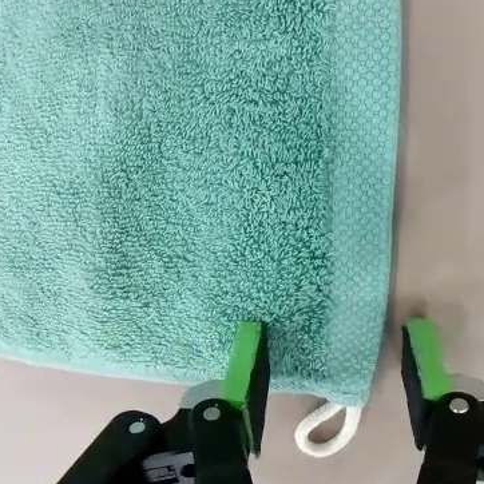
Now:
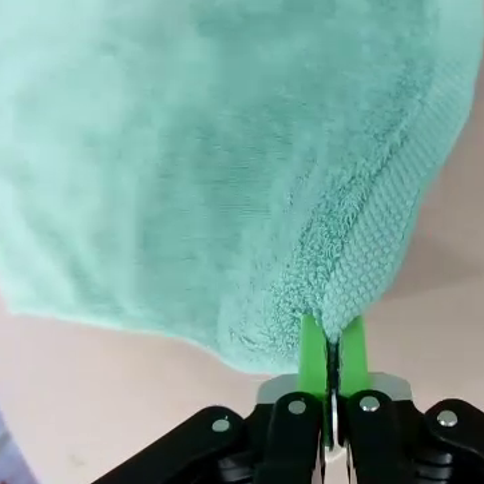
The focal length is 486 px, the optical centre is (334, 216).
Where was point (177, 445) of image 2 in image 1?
on the gripper
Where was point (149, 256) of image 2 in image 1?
out of view
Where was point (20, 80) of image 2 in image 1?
out of view
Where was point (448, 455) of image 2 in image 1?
on the gripper
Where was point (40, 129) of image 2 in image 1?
out of view
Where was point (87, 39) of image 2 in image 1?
out of view
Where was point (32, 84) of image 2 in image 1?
out of view
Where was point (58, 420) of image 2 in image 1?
out of view
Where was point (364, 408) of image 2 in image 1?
on the gripper
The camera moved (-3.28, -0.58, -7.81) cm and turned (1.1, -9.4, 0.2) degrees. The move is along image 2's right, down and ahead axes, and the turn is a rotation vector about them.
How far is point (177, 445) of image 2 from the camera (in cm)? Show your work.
Match in image 1: it moves with the camera, so can't triangulate
Depth by eye ≈ 9.1 cm
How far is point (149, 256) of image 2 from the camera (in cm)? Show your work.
Match in image 1: out of view, so can't triangulate
Depth by eye ≈ 26.0 cm
